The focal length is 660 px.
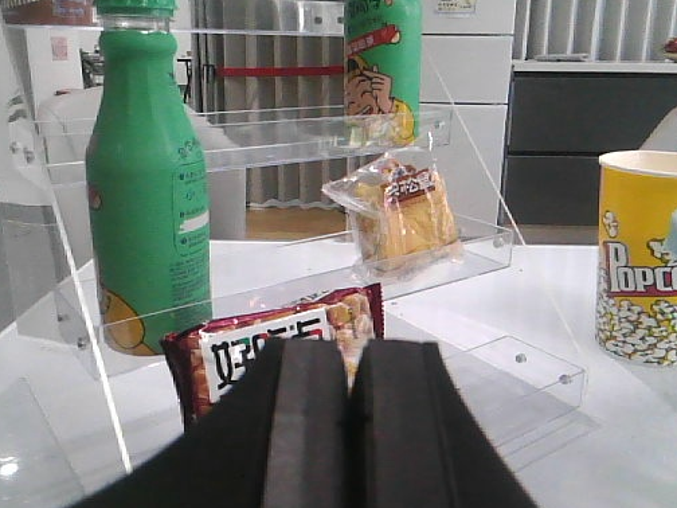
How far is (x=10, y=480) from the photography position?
0.436m

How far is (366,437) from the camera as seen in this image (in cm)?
8.5

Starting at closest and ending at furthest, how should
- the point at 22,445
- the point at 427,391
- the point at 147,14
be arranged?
1. the point at 427,391
2. the point at 147,14
3. the point at 22,445

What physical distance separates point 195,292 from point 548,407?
0.296 m

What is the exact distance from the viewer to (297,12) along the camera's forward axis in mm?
559

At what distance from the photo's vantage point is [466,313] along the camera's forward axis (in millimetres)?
696

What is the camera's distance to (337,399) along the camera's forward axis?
97mm

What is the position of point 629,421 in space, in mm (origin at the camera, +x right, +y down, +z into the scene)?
(219, 126, 499)

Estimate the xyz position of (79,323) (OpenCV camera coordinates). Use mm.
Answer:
(-140, 37, 363)

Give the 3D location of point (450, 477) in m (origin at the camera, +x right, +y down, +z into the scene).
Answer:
(0.013, 0.026, 0.078)

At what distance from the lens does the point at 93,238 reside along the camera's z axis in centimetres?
38.4

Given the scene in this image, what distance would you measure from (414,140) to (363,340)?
21.4cm

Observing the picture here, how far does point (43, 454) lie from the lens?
18.18 inches

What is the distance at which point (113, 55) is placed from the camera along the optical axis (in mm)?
347

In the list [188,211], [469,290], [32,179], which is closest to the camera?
[188,211]

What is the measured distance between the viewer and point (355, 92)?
53.6 centimetres

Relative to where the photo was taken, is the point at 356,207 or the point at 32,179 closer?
the point at 32,179

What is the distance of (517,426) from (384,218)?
184 millimetres

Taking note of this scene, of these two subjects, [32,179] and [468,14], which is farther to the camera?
[468,14]

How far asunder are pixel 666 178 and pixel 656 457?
21.4 cm

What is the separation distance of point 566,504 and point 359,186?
25.0 cm

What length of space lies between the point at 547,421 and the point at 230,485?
1.538ft
